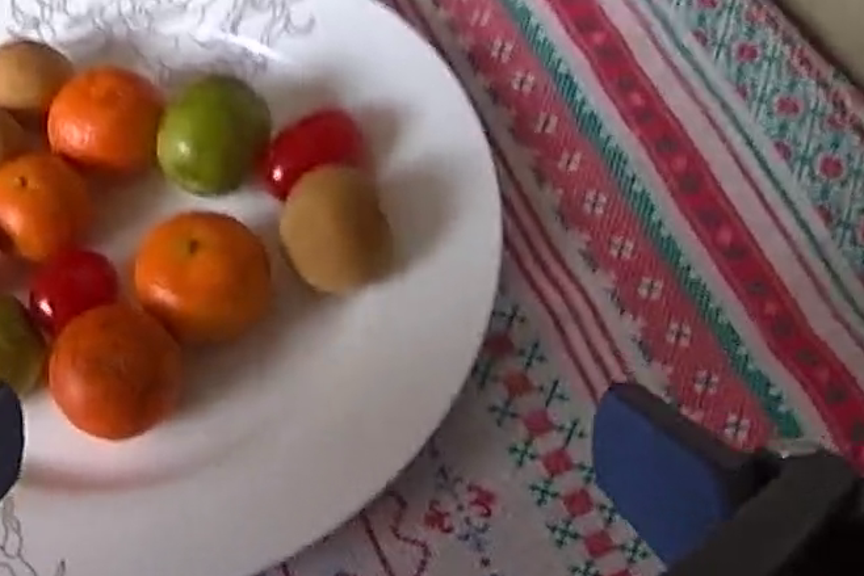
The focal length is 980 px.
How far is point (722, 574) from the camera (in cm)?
6.7
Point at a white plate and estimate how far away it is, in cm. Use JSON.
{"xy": [294, 420], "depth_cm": 22.9}
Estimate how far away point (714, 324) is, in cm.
23.3
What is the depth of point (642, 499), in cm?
11.3
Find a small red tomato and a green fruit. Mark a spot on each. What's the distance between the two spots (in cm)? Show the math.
Small red tomato: at (323, 137), depth ~ 25.8 cm
Green fruit: at (214, 125), depth ~ 25.4 cm
Gap in the image plane ~ 2.9 cm
Depth gap = 25.8 - 25.4 = 0.4 cm
Distance = sqrt(gap in the image plane**2 + depth gap**2) = sqrt(2.9**2 + 0.4**2) = 2.9 cm
